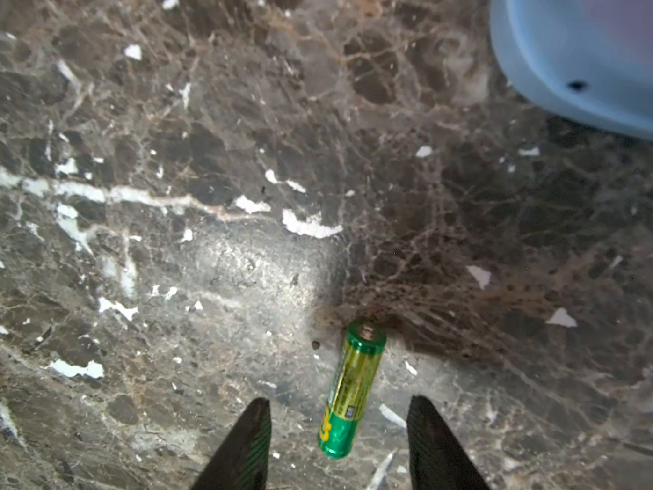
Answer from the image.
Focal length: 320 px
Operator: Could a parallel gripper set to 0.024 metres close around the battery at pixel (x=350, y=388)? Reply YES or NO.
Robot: YES
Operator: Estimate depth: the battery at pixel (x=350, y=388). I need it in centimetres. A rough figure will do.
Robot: approximately 11 centimetres
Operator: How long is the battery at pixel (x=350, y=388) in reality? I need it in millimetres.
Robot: approximately 50 millimetres
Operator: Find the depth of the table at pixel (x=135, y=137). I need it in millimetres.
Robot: approximately 113 millimetres
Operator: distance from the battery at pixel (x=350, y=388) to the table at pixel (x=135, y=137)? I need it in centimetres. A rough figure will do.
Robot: approximately 11 centimetres
